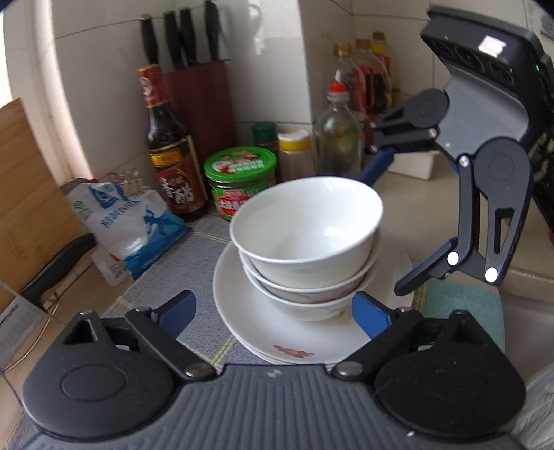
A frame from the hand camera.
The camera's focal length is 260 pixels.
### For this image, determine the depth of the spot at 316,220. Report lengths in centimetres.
21.9 cm

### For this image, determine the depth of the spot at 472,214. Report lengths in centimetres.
11.7 cm

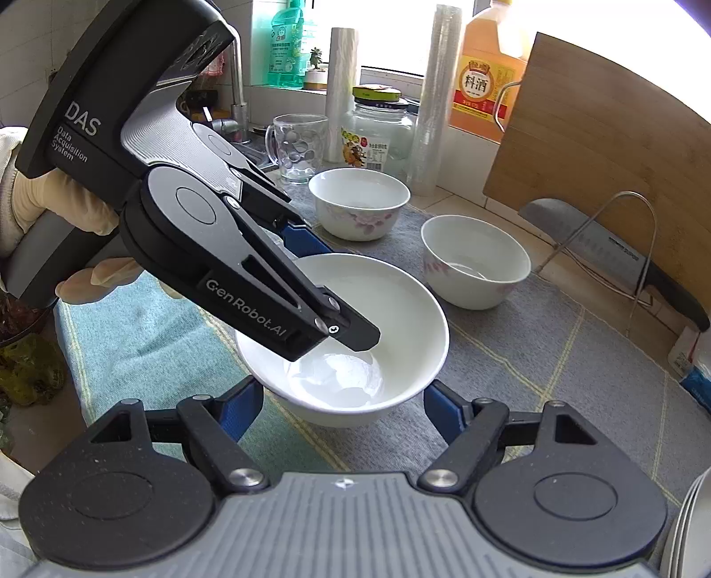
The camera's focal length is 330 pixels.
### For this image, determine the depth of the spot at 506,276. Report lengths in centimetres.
29.8 cm

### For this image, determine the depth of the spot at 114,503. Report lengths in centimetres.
3.9 cm

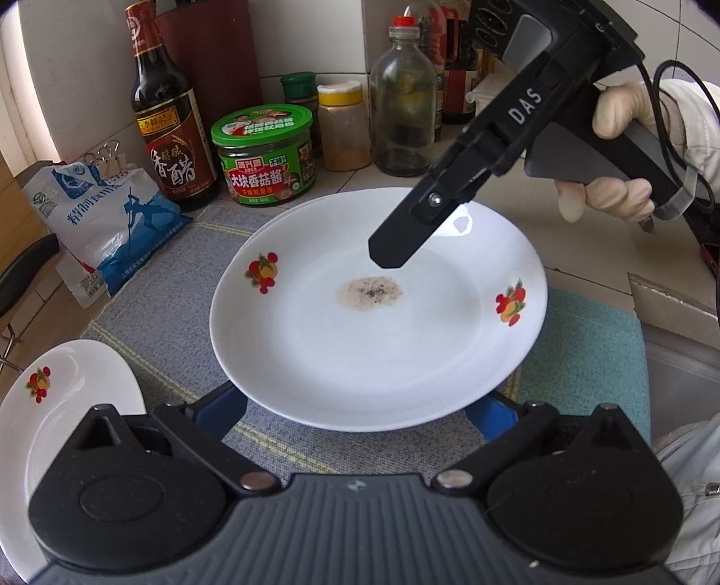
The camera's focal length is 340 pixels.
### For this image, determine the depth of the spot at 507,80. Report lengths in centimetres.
43.5 cm

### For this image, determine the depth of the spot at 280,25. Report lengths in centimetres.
29.3 cm

